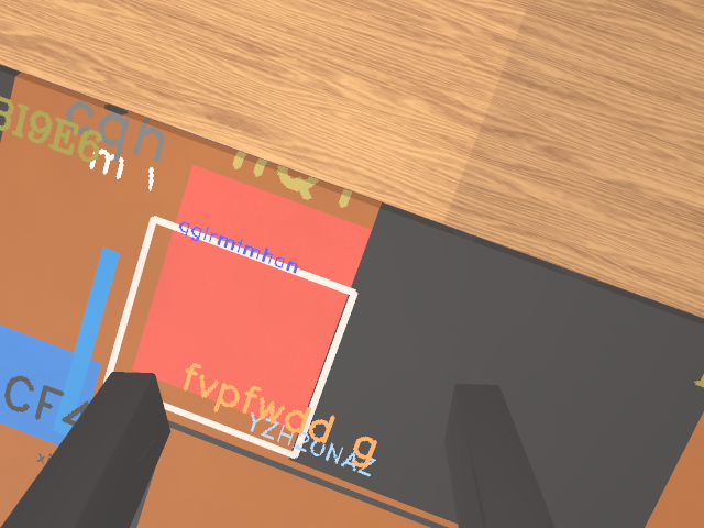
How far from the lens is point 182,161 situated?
0.16 meters

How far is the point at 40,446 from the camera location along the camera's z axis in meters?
0.18

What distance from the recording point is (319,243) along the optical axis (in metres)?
0.16

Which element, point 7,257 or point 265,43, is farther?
point 265,43

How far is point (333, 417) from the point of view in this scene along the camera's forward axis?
17.0cm

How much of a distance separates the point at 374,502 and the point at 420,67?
2.472 feet

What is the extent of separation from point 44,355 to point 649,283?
88.6 cm

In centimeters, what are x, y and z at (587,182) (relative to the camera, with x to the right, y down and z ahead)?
(39.6, -13.7, 79.4)

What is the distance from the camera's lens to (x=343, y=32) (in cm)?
79.5

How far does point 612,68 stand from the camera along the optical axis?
76.8cm

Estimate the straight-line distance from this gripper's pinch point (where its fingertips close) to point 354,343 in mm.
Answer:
67

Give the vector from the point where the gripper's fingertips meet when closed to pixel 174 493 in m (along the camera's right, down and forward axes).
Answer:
(-0.058, 0.056, 0.080)

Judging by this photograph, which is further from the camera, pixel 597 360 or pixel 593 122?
pixel 593 122

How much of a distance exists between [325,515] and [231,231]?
0.11 m

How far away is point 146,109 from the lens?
2.755 feet

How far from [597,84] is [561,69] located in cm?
6.3

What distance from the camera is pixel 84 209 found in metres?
0.17

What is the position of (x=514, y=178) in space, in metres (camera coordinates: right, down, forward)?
(0.275, -0.145, 0.803)

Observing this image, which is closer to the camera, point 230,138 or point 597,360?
point 597,360

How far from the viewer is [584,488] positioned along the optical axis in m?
0.17

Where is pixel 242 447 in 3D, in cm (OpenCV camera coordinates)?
(-4.0, 6.7, 17.4)

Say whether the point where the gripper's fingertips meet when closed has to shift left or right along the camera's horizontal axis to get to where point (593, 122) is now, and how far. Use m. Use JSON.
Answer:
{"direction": "right", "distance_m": 0.408}

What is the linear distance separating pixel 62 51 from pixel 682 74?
3.445 ft

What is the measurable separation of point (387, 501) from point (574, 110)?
782mm

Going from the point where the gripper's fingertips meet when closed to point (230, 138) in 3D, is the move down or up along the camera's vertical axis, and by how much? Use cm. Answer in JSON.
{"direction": "up", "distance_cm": 25.3}
